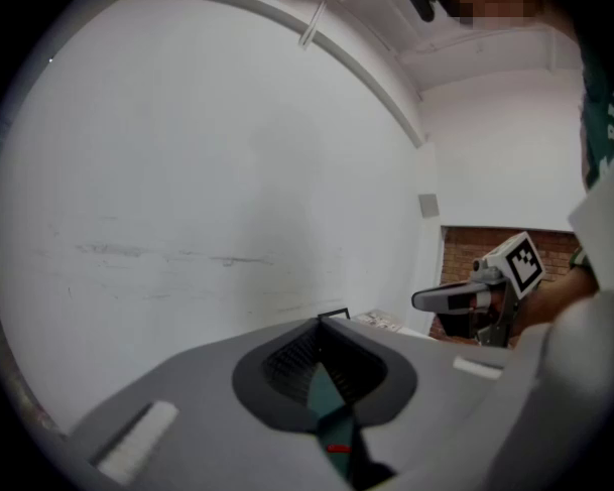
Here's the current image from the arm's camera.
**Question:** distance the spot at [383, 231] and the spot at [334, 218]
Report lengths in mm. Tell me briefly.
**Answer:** Roughly 361 mm.

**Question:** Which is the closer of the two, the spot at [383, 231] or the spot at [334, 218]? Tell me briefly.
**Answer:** It's the spot at [334, 218].

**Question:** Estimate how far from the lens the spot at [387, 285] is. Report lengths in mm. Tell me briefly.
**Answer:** Estimated at 803 mm.

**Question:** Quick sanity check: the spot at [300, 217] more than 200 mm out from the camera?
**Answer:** Yep

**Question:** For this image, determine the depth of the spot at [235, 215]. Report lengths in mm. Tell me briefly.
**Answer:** The spot at [235, 215] sits about 350 mm away.

